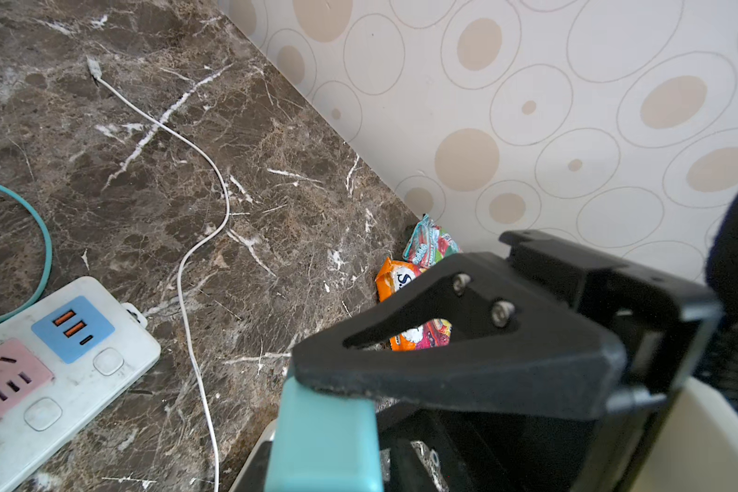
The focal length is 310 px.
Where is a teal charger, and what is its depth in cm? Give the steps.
Location: (324, 474)
Opposite edges: (268, 467), (380, 467)
Size in the image = 380 - 268 = 112 px
Real size ~ 2.6 cm
Distance = focal length * real size / size in the image = 310 * 2.6 / 112 = 7.2 cm
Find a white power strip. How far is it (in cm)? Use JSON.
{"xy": [26, 410], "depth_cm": 18.9}
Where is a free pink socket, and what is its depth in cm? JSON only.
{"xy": [8, 373], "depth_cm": 19.1}
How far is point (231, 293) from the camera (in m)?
0.32
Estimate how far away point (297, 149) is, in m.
0.46
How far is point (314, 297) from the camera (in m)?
0.37
